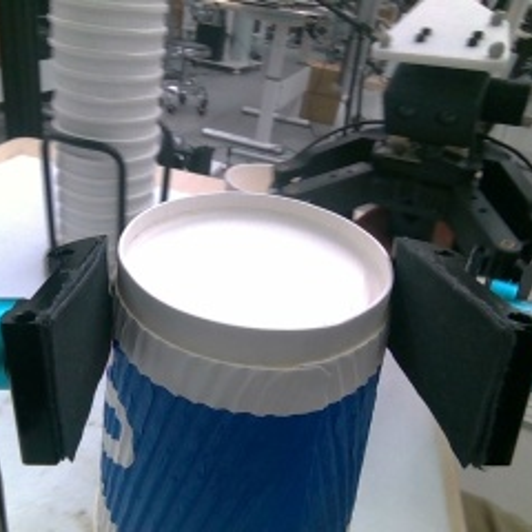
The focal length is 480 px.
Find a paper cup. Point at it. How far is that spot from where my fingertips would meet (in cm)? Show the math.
Where the fingertips would meet: pixel (247, 297), depth ~ 11.4 cm
Paper cup: pixel (253, 284), depth ~ 9.2 cm
Forward = object depth - fingertip depth = 9.2 - 11.4 = -2.2 cm
Right of the fingertips ~ -0.1 cm
Down from the fingertips ~ -0.4 cm
Straight-line distance = sqrt(forward**2 + right**2 + down**2) = sqrt((-2.2)**2 + (-0.1)**2 + (-0.4)**2) = 2.2 cm
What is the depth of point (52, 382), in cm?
7.3
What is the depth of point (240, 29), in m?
4.575
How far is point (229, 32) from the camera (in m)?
4.510
